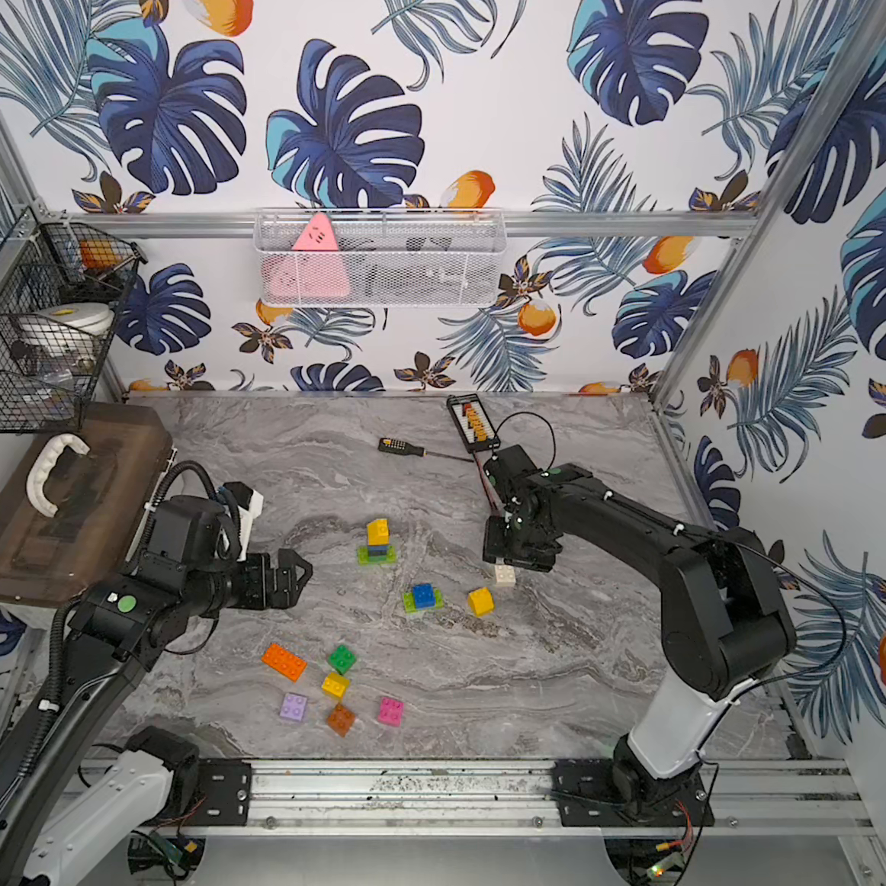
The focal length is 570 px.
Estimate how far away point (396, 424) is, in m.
1.186
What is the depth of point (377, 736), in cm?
81.1
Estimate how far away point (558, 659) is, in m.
0.880
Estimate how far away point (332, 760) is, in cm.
79.5
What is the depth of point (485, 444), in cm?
113.3
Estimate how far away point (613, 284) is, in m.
1.052
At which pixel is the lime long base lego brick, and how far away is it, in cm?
(374, 553), 98.4 cm
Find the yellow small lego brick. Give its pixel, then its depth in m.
(379, 533), 0.917 m
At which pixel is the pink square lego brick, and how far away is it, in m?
(391, 711), 0.817 m
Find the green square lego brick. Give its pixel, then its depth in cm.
(342, 659), 86.2 cm
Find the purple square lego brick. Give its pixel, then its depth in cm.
(294, 705), 81.9 cm
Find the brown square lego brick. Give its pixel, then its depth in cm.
(341, 718), 81.3 cm
